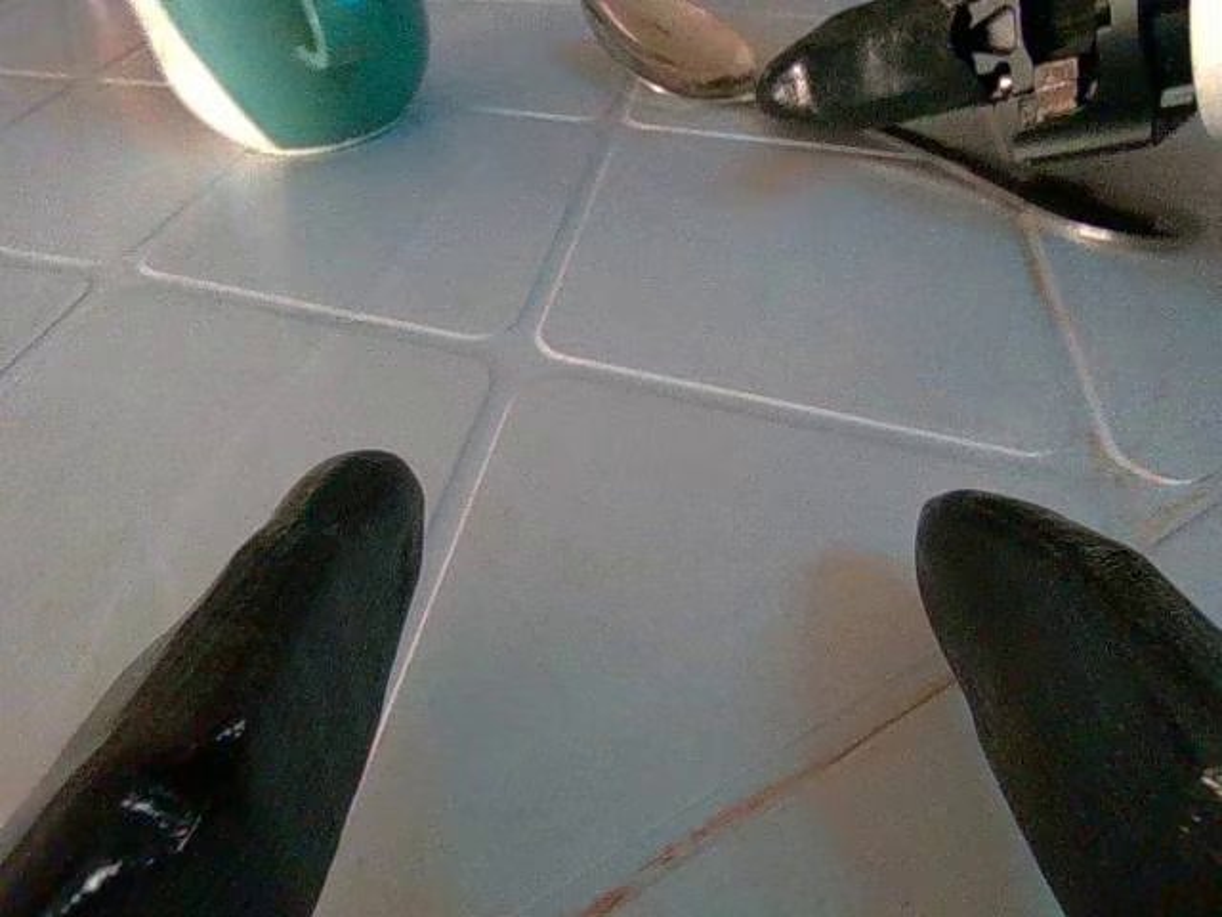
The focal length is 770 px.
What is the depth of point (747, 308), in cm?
16.1
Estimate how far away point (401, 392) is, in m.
0.150
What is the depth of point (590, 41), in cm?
27.4
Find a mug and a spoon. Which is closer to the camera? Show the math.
Mug: at (294, 77), depth ≈ 19.9 cm
Spoon: at (673, 42), depth ≈ 23.0 cm
Depths: 19.9 < 23.0
Answer: mug
